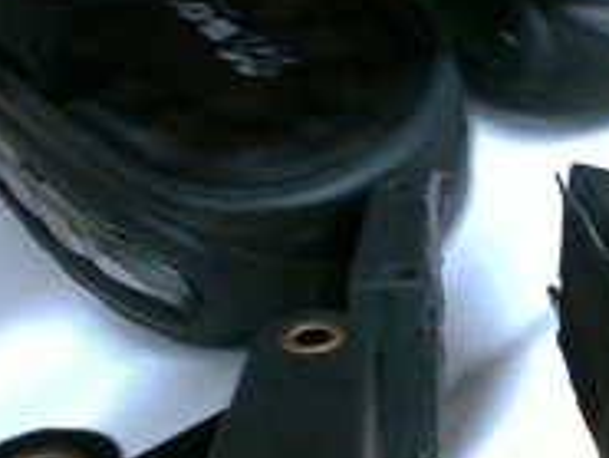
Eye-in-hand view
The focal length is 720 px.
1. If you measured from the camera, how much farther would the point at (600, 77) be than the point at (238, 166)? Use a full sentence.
Relative to the camera, the point at (600, 77) is deeper than the point at (238, 166) by 0.030 m.
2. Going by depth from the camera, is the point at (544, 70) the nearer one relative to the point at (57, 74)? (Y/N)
N
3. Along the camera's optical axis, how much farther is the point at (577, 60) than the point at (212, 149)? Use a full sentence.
Depth-wise, the point at (577, 60) exceeds the point at (212, 149) by 0.027 m.
